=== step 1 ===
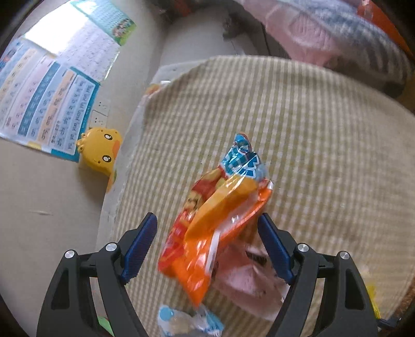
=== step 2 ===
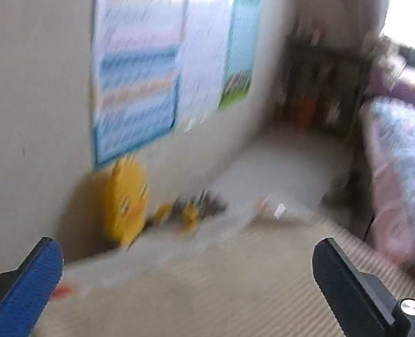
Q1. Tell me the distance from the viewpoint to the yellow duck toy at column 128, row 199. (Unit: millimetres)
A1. 788 mm

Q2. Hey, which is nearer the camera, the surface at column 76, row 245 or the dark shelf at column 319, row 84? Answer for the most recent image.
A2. The surface at column 76, row 245

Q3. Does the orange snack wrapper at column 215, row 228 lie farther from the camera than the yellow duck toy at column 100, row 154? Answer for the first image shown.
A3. No

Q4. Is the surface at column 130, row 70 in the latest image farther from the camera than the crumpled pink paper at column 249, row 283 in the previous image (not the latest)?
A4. Yes

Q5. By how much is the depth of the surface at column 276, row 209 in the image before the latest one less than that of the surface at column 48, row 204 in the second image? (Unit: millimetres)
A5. 488 mm

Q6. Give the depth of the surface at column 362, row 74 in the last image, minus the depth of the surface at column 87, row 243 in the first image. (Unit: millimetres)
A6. 1738 mm

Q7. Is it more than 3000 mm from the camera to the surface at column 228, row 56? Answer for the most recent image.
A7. No

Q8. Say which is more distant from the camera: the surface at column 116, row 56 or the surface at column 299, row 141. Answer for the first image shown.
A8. The surface at column 116, row 56

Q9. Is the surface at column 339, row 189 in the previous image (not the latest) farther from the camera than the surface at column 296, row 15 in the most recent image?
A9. No

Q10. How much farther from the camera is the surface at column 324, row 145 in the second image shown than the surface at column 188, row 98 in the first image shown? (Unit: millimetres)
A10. 2010 mm

